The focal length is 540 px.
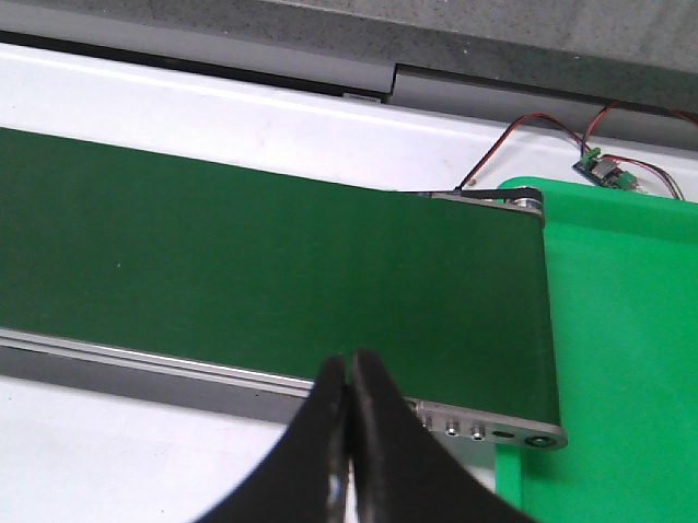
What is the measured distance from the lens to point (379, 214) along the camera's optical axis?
1.180 feet

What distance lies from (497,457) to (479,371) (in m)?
0.056

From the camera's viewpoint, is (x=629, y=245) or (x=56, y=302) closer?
(x=56, y=302)

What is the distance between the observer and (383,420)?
0.084 metres

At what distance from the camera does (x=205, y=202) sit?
352 mm

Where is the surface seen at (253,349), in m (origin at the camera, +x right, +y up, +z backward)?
(-0.052, -0.048, -0.295)

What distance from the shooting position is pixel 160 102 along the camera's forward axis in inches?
19.90

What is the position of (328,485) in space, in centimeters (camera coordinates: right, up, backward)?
(-0.3, -2.8, -6.9)

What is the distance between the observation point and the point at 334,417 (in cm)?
8.6

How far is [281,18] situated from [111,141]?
18.4 centimetres

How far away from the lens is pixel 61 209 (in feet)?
1.110

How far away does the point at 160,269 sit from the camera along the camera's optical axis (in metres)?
0.319

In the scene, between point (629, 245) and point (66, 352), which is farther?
point (629, 245)

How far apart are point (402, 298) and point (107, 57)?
416 mm

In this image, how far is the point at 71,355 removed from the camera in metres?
0.293

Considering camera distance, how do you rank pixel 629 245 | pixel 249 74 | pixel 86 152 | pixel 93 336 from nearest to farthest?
pixel 93 336
pixel 86 152
pixel 629 245
pixel 249 74

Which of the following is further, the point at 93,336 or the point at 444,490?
the point at 93,336

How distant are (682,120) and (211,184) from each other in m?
0.441

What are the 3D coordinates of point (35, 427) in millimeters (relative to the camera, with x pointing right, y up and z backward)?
(-187, -99, -325)

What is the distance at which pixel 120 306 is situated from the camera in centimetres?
30.3

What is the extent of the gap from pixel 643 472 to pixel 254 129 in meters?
0.399

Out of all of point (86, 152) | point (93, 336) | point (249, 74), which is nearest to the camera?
point (93, 336)

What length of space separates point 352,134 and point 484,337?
0.262m
